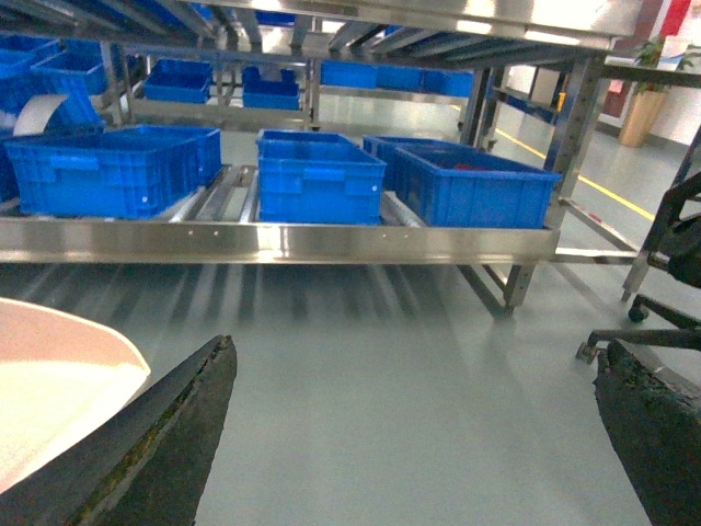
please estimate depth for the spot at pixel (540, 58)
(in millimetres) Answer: 1186 mm
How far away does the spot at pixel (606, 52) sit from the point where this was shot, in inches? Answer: 40.1 in
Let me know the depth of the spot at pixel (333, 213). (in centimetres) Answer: 114.8 cm
